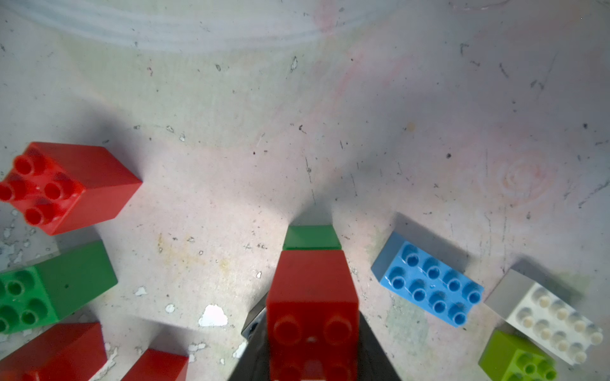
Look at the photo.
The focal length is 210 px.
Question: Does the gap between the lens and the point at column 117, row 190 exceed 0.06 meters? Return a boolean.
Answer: True

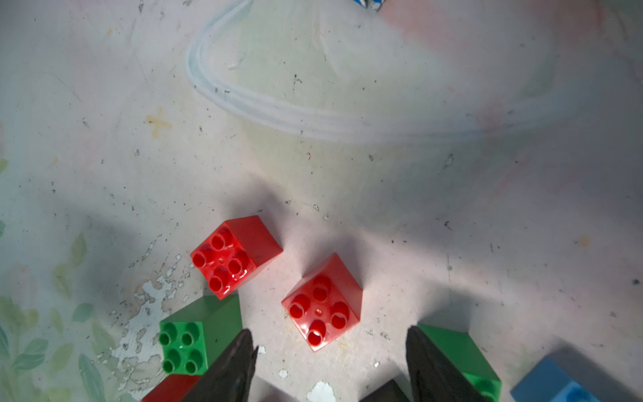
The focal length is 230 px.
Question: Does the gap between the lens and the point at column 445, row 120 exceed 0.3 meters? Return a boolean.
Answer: False

